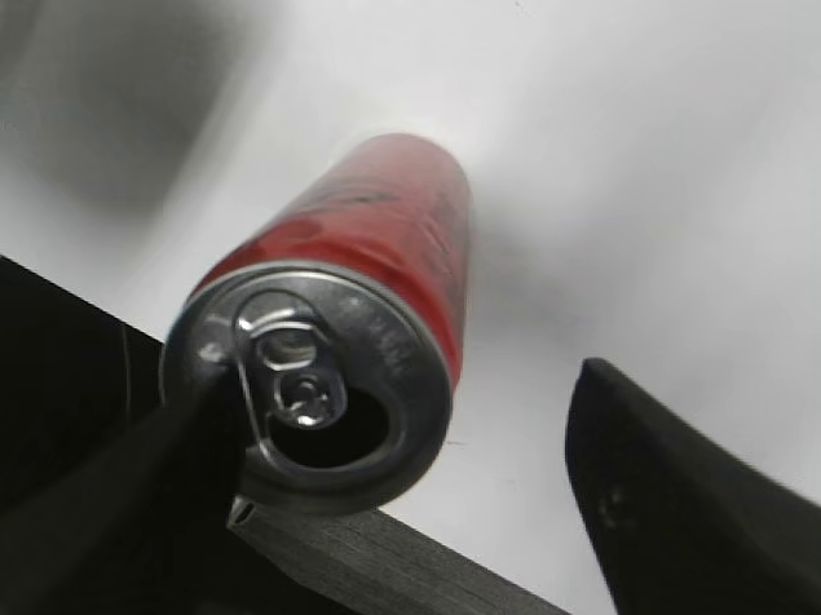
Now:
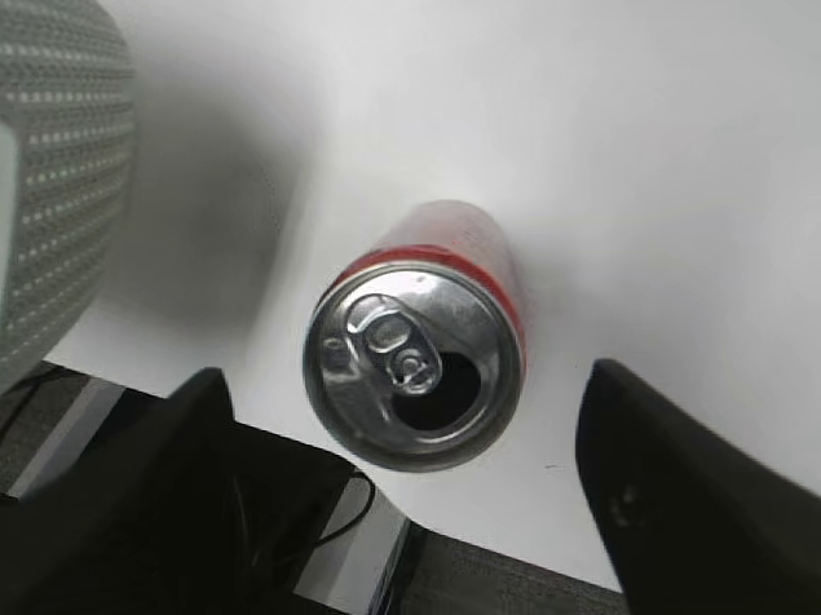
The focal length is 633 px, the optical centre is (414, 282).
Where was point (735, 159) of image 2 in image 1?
[744, 171]
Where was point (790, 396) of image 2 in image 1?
[710, 427]
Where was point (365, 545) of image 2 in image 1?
hidden
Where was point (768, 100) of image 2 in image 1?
[803, 114]
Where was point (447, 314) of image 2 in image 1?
[367, 343]
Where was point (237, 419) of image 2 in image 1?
[110, 310]
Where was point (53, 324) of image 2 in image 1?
out of view
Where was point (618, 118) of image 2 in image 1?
[634, 88]
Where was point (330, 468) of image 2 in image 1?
hidden
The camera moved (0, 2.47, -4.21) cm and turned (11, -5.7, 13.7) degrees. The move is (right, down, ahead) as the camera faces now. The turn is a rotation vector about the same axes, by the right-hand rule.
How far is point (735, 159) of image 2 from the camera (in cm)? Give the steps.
Match in image 1: (744, 171)
Lens distortion: small
Without the rotation = (744, 171) rotated by (-11, 5.7, -13.7) degrees = (795, 205)
Parallax in x = 795 − 735 = 60 px
Pixels from centre = 795 − 414 = 381 px
Depth = (focal length × move right − pixels from centre × move ahead) ÷ parallax = (633 × 0 − 381 × (-4.21)) ÷ 60 = (0 − (-1604.01)) ÷ 60 = 1604.01 ÷ 60 = 26.7 cm
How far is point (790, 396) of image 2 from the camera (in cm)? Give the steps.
Match in image 1: (710, 427)
Lens distortion: small
Without the rotation = (710, 427) rotated by (-11, 5.7, -13.7) degrees = (855, 481)
Parallax in y = 481 − 396 = 85 px
Pixels from centre = 481 − 282 = 199 px
Depth = (focal length × move down − pixels from centre × move ahead) ÷ parallax = (633 × 2.47 − 199 × (-4.21)) ÷ 85 = (1563.51 − (-837.79)) ÷ 85 = 2401.3 ÷ 85 = 28.3 cm
